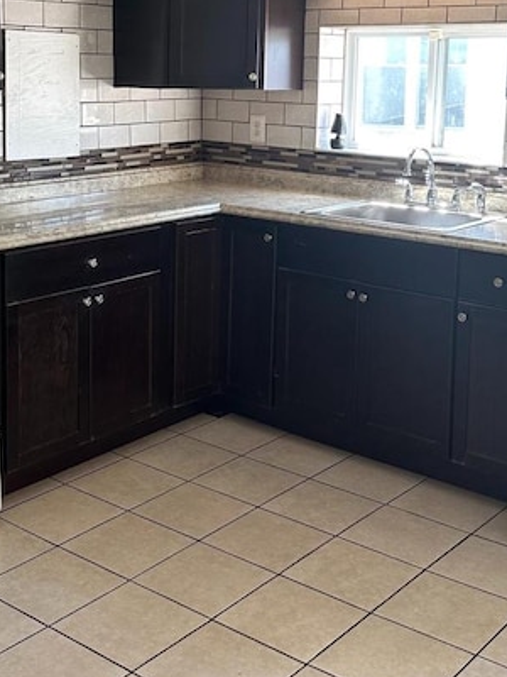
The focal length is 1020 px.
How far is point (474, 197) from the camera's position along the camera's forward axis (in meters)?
3.90

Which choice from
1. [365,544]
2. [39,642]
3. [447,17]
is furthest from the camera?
[447,17]

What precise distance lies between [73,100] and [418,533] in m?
2.08

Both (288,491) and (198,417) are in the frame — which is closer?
(288,491)

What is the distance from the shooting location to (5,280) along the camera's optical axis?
316cm

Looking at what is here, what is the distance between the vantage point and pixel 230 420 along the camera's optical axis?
4.18 metres

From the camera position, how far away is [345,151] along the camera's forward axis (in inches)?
168

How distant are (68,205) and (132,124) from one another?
0.70 m

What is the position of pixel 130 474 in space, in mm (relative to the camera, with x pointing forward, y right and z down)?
(3641, -431, 468)

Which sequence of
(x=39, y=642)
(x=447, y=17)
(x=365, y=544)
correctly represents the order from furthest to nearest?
(x=447, y=17) → (x=365, y=544) → (x=39, y=642)

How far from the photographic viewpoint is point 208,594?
2896 millimetres

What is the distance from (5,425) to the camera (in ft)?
10.8

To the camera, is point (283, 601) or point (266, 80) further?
point (266, 80)

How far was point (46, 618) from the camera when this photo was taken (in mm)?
2753

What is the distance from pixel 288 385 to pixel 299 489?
1.67ft

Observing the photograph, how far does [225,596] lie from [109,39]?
2312mm

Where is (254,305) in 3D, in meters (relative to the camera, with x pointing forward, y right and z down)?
(3.97, 0.00, -0.13)

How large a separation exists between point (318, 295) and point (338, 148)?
33.5 inches

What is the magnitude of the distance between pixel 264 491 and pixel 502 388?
86cm

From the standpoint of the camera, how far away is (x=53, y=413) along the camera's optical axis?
3.45 m

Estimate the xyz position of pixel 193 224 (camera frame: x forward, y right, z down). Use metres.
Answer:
(3.83, -0.23, -0.43)

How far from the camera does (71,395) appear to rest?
3.50 metres

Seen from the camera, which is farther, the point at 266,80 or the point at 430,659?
the point at 266,80
